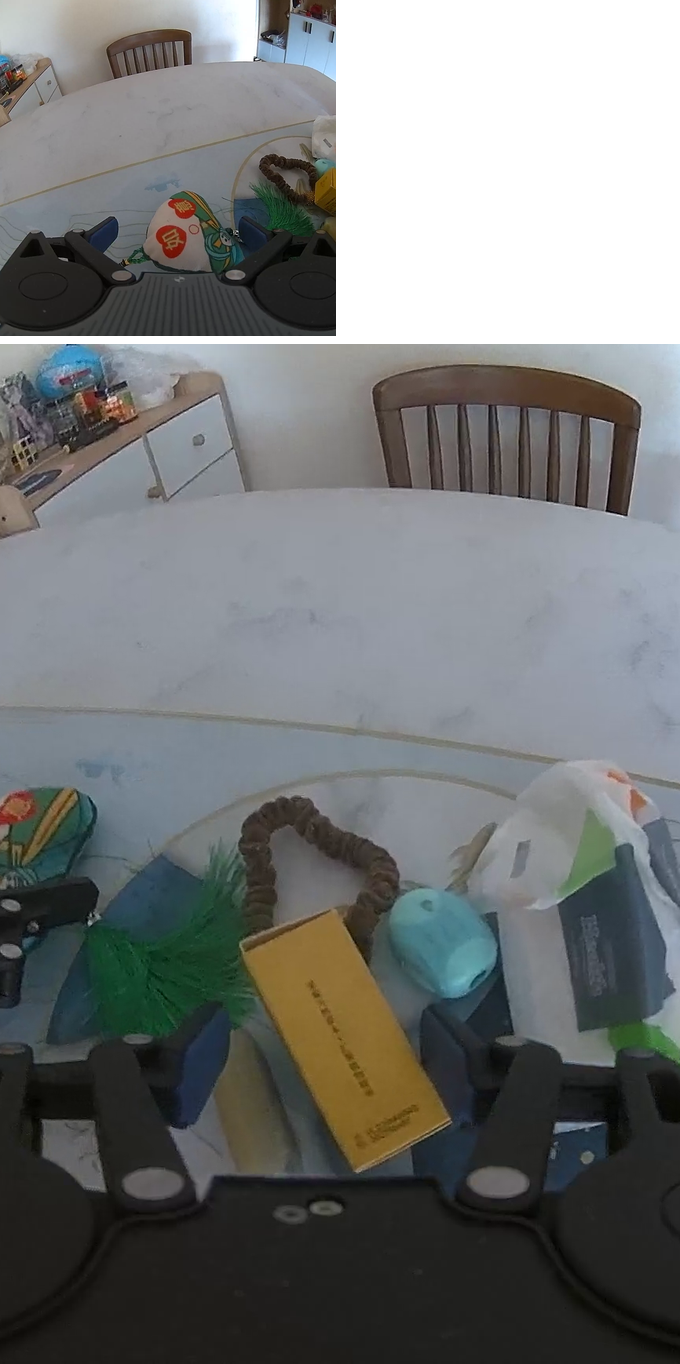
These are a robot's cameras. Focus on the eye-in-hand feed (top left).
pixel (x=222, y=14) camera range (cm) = 85.3
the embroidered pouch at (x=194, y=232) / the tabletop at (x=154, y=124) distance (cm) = 19.1
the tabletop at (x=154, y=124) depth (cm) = 27.0
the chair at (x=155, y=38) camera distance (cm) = 82.8
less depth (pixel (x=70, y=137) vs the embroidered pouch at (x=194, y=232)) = embroidered pouch at (x=194, y=232)
